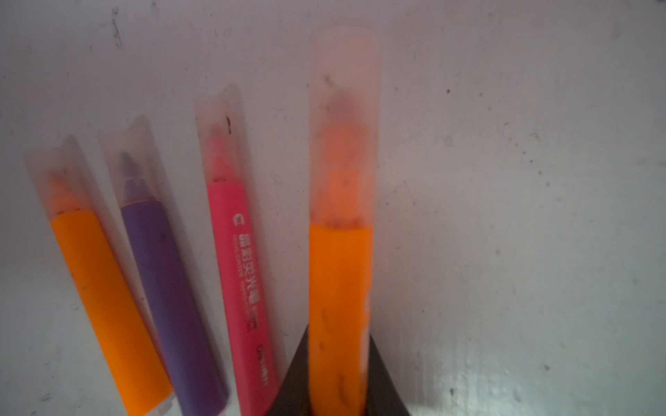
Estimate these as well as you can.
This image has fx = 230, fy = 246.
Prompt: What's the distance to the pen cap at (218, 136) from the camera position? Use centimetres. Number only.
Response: 10.1

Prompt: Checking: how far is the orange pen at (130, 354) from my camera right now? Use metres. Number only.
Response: 0.102

